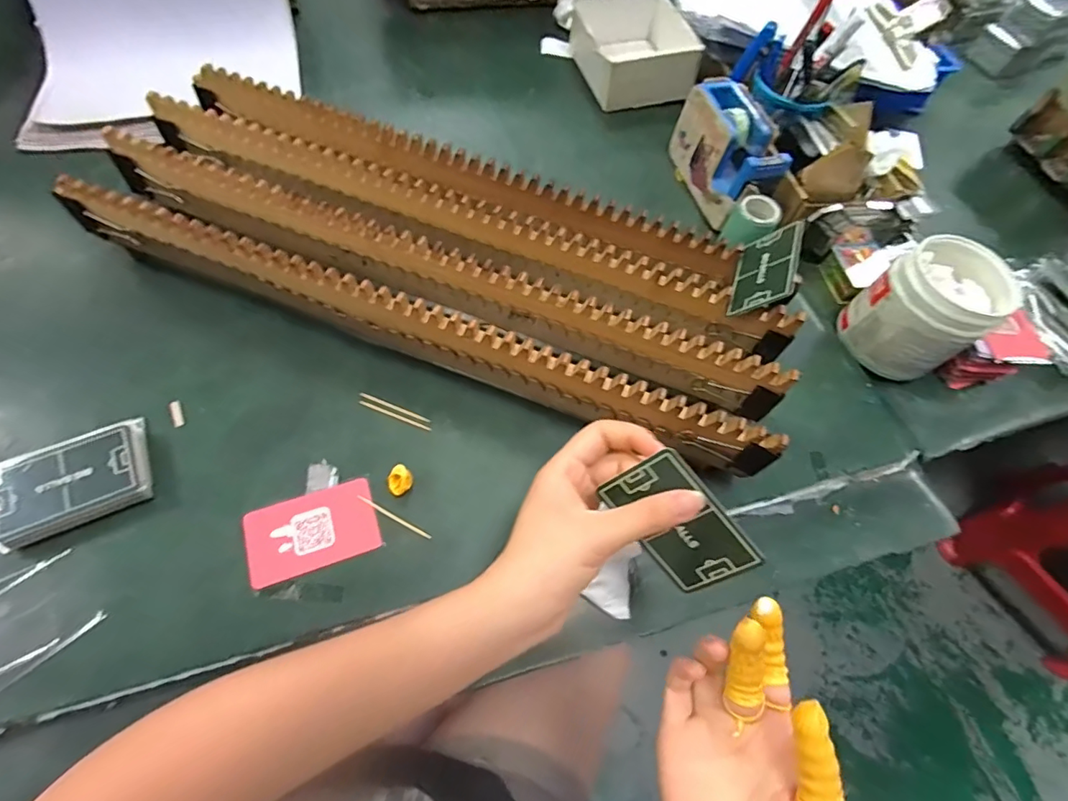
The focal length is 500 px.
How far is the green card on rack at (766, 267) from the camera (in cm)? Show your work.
Opposite edges: (803, 220), (728, 315)
Physical size ≈ 9.5 cm
Size in the image = √((803 − 728)² + (315 − 220)²) = 121 px
Distance from the camera = focal length × physical size / size in the image = 500 × 9.5 / 121 = 39.3 cm
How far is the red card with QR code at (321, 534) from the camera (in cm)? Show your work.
Opposite edges: (245, 554), (374, 511)
Physical size ≈ 9.6 cm
Size in the image = √((374 − 245)² + (554 − 511)²) = 136 px
Distance from the camera = focal length × physical size / size in the image = 500 × 9.6 / 136 = 35.3 cm
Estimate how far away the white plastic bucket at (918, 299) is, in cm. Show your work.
Opposite edges: (852, 357), (999, 256)
Physical size ≈ 16.4 cm
Size in the image = √((999 − 852)² + (357 − 256)²) = 178 px
Distance from the camera = focal length × physical size / size in the image = 500 × 16.4 / 178 = 46.1 cm
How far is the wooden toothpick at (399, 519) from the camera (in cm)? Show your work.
Opposite edges: (358, 496), (431, 539)
Physical size ≈ 6.0 cm
Size in the image = √((431 − 358)² + (539 − 496)²) = 85 px
Distance from the camera = focal length × physical size / size in the image = 500 × 6.0 / 85 = 35.3 cm
